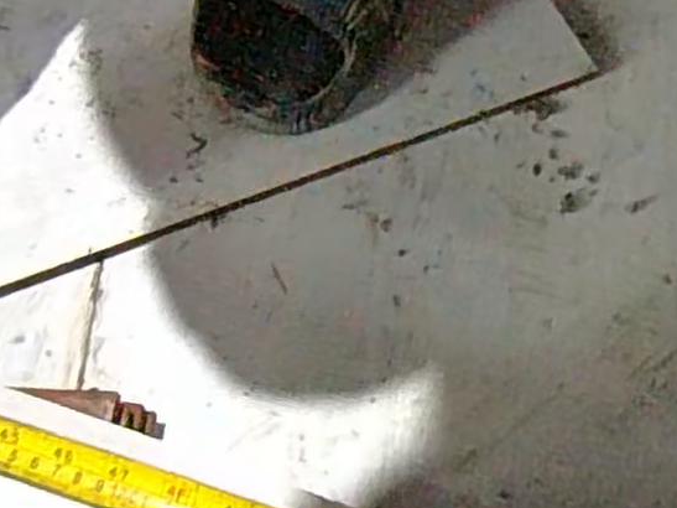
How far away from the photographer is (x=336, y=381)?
45.4 cm

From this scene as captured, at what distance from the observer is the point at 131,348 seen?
46.3 cm

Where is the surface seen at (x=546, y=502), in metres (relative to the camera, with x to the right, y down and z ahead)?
(0.098, 0.117, 0.422)

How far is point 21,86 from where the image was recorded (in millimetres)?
528

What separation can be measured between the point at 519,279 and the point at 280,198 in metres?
0.138

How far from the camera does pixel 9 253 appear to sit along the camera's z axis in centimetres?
47.7

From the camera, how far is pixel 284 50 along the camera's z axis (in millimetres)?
497

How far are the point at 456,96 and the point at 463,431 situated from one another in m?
0.199

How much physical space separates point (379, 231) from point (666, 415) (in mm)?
175

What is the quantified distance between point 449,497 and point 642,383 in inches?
4.50

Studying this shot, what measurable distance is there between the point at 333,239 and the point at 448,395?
10.7 centimetres

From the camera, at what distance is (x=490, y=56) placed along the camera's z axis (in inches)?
20.96

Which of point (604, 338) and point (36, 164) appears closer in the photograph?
point (604, 338)

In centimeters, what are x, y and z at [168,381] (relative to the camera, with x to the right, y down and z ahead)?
(-8.6, 6.4, 45.6)

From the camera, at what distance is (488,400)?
17.45 inches

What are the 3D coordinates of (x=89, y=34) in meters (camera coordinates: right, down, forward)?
(-0.153, -0.135, 0.543)

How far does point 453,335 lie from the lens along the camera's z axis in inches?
18.07

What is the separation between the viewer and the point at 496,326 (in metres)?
0.460

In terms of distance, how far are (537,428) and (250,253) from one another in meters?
0.175
